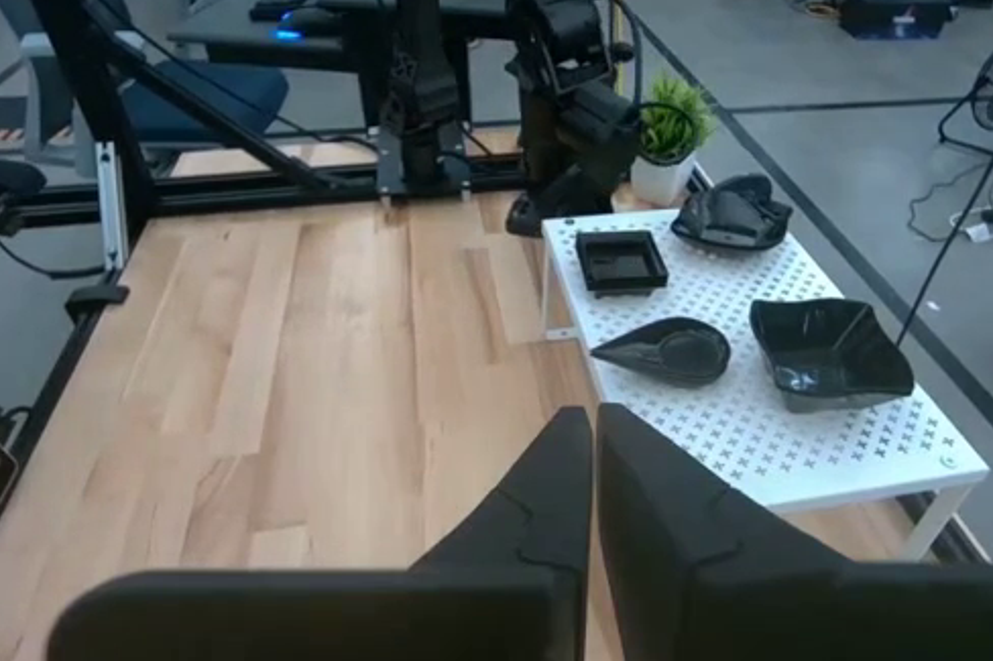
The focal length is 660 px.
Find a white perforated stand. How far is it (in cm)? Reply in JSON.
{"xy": [829, 458], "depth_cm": 40.5}
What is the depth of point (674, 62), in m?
3.71
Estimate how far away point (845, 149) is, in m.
2.93
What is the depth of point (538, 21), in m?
0.58
